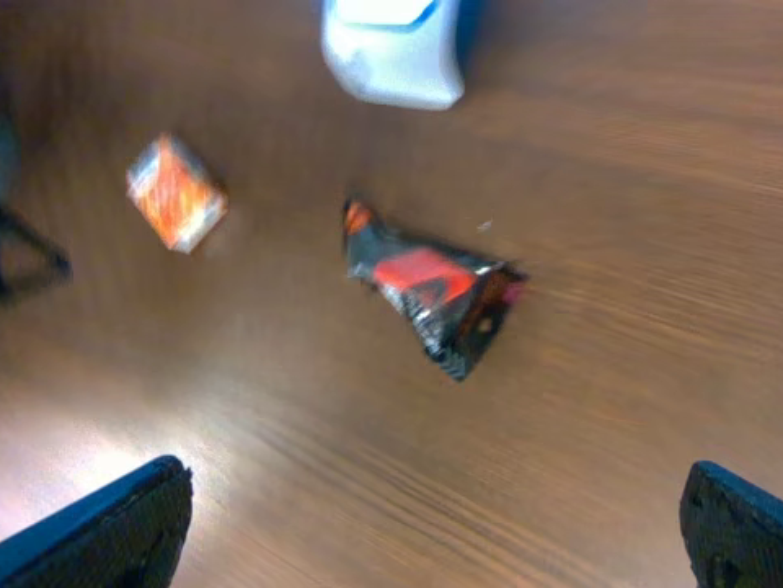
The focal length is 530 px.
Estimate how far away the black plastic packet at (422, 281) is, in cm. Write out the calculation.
Real size ≈ 12.7 cm
Opposite edges: (345, 230), (497, 332)
Size in pixels = √((497 - 345)² + (332 - 230)²) = 183 px
Distance = focal length · real size / size in pixels = 530 · 12.7 / 183 = 36.8 cm
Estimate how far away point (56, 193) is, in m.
0.514
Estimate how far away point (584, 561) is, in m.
0.317
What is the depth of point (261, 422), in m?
0.405
